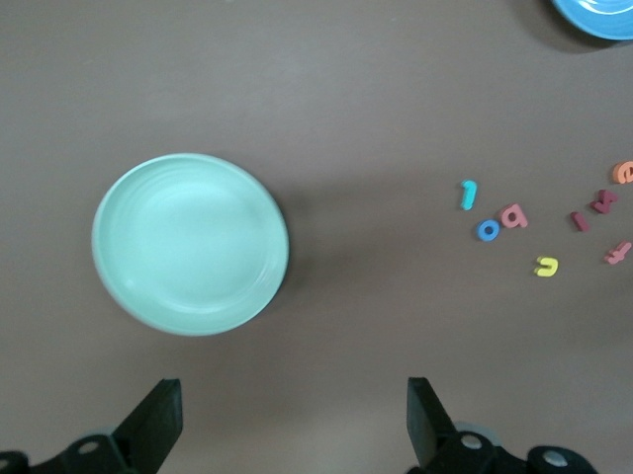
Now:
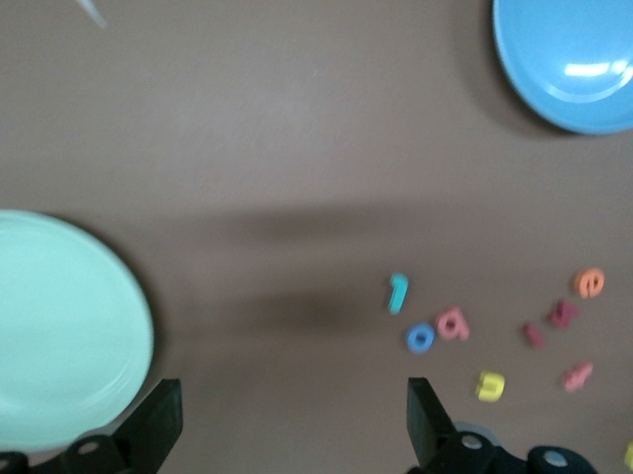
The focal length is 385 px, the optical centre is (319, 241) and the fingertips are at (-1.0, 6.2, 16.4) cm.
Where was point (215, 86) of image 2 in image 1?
[316, 39]
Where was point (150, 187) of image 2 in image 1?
[274, 126]
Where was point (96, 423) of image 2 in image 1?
[244, 317]
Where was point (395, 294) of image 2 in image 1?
[466, 197]
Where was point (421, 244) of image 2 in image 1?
[485, 152]
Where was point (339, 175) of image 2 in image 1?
[417, 102]
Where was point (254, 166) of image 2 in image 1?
[351, 101]
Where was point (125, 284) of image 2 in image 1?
[266, 202]
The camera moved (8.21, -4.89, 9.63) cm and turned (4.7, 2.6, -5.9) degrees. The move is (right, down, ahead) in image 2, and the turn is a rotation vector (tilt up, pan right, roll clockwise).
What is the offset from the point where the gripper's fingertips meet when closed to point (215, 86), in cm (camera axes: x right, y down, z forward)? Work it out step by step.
In image 1: (316, 39)
Lens distortion: small
Without the rotation = (316, 39) rotated by (-4.7, -2.6, 5.9) degrees = (317, 77)
Disparity in x = 317 - 215 = 102 px
Pixels from centre = 317 - 319 = -2 px
Depth = (focal length * move right - pixels from centre * move ahead) / disparity = (385 * 8.21 - (-2) * 9.63) / 102 = (3160.85 - (-19.26)) / 102 = 3180.11 / 102 = 31.2 cm
Right of the camera ≈ -8.5 cm
Down from the camera ≈ -12.7 cm
From the fingertips = (right, down, depth) - fingertips = (-8.5, -12.7, 31.2) - (-1.0, 6.2, 16.4) = (-7.5, -18.9, 14.8) cm
If I closed now, would that point be between the fingertips? no
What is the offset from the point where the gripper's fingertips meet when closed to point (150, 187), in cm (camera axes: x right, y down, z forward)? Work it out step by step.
In image 1: (274, 126)
Lens distortion: small
Without the rotation = (274, 126) rotated by (-4.7, -2.6, 5.9) degrees = (268, 154)
Disparity in x = 268 - 150 = 118 px
Pixels from centre = 268 - 319 = -51 px
Depth = (focal length * move right - pixels from centre * move ahead) / disparity = (385 * 8.21 - (-51) * 9.63) / 118 = (3160.85 - (-491.13)) / 118 = 3651.98 / 118 = 30.9 cm
Right of the camera ≈ -13.7 cm
Down from the camera ≈ -4.4 cm
From the fingertips = (right, down, depth) - fingertips = (-13.7, -4.4, 30.9) - (-1.0, 6.2, 16.4) = (-12.7, -10.6, 14.5) cm
If I closed now, would that point be between the fingertips? no
